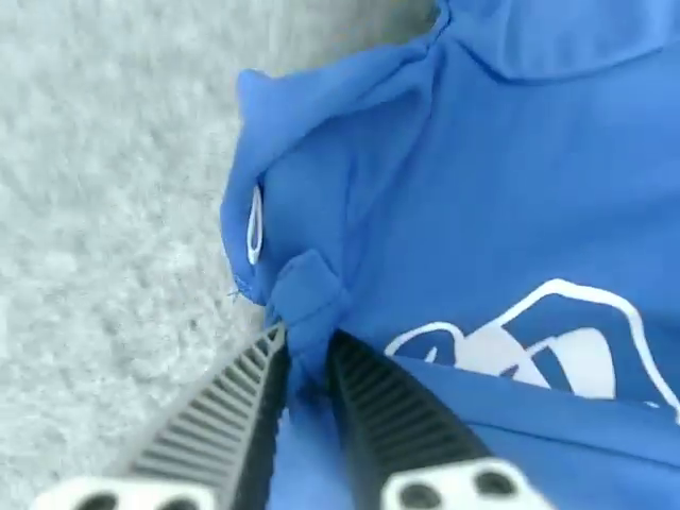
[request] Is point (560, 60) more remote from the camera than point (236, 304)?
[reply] nope
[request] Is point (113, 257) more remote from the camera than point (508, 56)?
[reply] yep
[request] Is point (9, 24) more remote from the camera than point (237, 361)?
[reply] yep
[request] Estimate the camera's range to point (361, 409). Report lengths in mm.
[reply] about 101 mm
